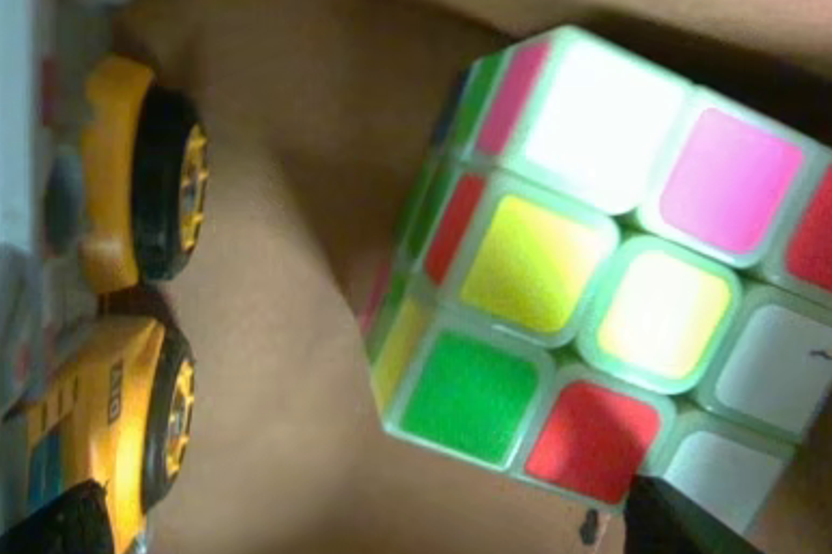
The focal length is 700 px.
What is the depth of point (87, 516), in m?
0.089
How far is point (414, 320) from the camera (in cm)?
10.1
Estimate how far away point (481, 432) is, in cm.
9.6
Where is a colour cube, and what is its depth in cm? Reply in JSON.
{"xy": [652, 248], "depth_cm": 9.1}
